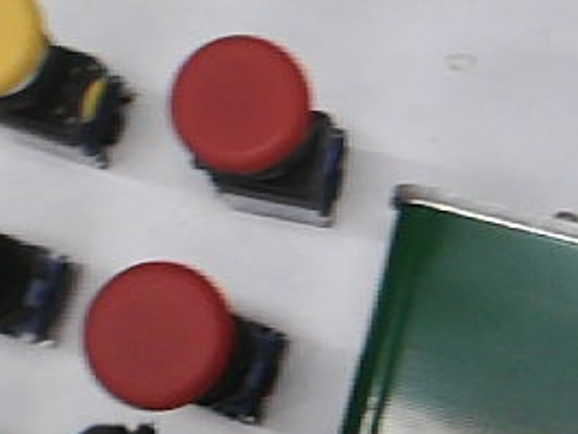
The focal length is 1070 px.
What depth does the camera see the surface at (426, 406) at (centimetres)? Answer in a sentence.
The surface at (426, 406) is at a depth of 26.2 cm.
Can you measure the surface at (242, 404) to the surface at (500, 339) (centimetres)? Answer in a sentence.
The surface at (242, 404) and the surface at (500, 339) are 8.9 cm apart.
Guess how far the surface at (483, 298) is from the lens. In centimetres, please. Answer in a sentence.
The surface at (483, 298) has a depth from the camera of 26.5 cm.
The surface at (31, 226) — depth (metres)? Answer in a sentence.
Measured from the camera, the surface at (31, 226) is 0.367 m away.
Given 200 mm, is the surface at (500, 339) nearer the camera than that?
Nope.
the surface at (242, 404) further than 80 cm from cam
Nope.
